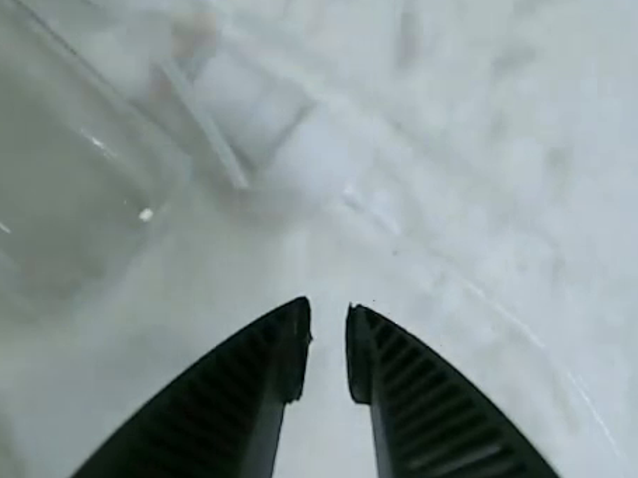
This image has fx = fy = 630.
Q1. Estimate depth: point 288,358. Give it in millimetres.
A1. Maybe 123mm.

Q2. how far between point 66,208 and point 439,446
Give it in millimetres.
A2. Around 103mm, point to point.

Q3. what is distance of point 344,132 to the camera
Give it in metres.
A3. The camera is 0.164m from point 344,132.

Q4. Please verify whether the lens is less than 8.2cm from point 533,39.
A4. no

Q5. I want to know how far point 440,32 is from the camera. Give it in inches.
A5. 6.7in, roughly.

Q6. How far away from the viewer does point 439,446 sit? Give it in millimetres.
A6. The camera is 94mm from point 439,446.

